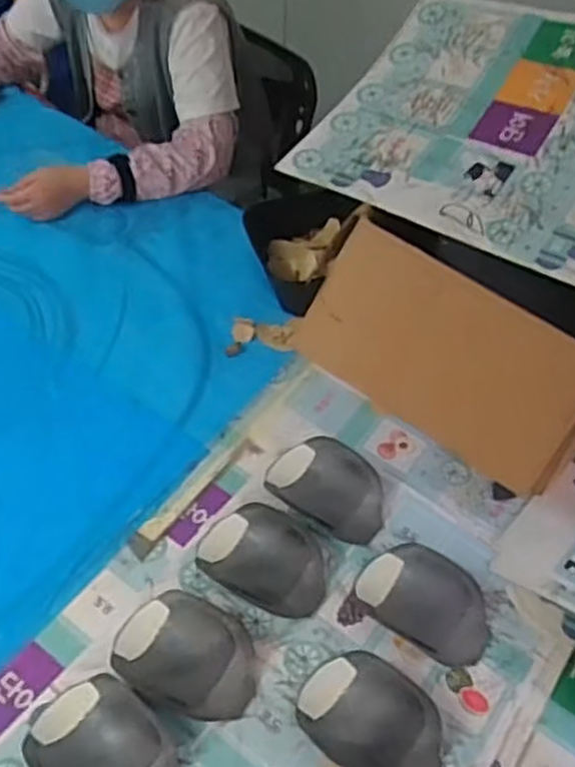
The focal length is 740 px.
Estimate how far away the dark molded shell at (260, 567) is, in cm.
81.6
